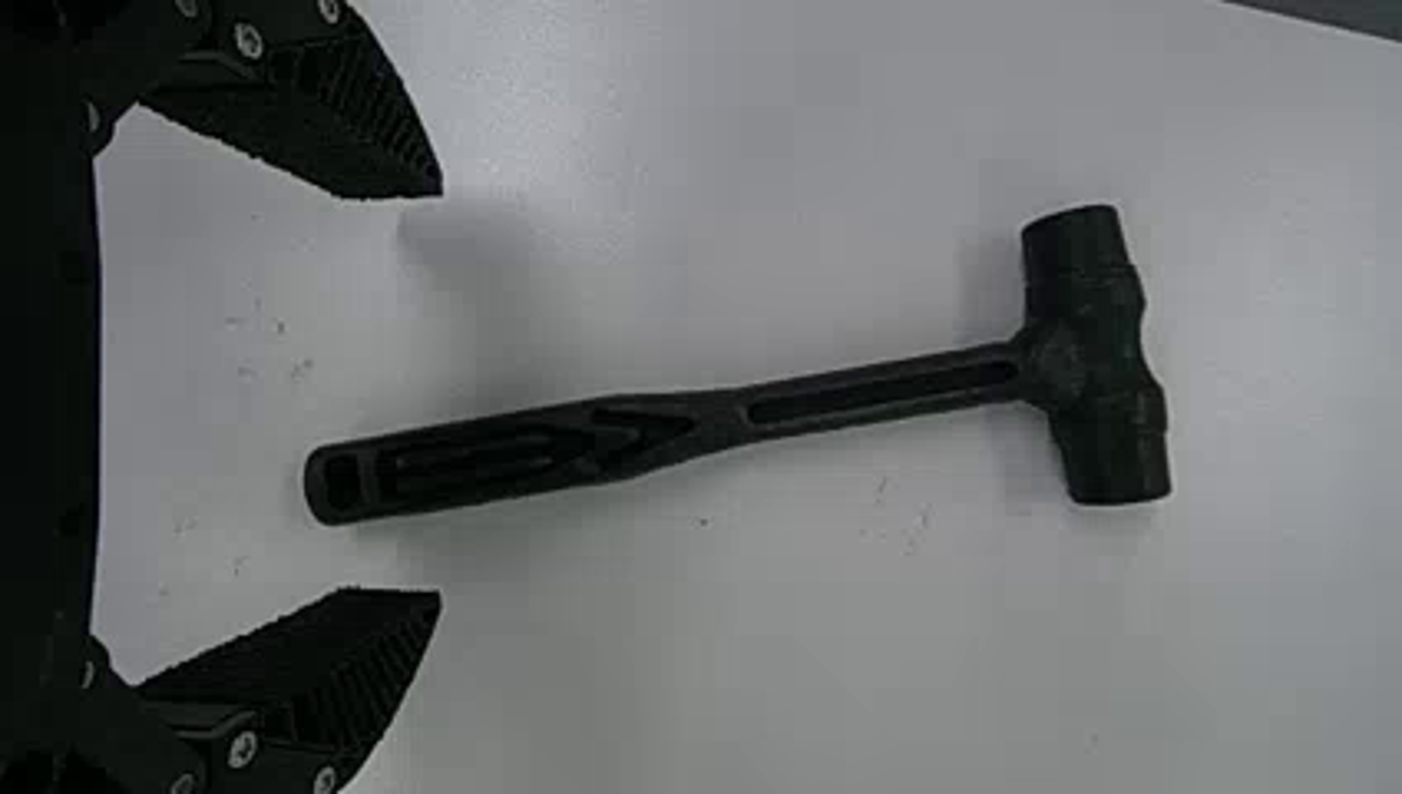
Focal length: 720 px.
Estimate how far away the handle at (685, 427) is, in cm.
17.3
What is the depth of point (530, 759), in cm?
18.2
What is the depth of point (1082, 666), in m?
0.181
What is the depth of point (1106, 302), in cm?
16.7
